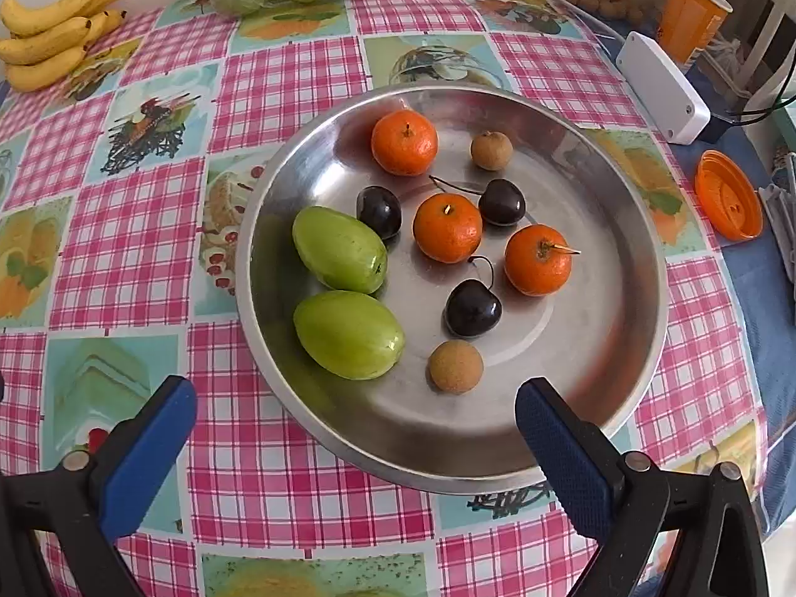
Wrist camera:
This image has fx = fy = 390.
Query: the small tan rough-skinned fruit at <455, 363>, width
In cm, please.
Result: 2.6 cm.
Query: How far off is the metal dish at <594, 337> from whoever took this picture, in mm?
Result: 182 mm.
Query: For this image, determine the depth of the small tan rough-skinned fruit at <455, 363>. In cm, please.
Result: 17.0 cm.
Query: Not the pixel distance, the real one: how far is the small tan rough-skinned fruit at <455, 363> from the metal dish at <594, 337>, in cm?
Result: 8.9 cm.
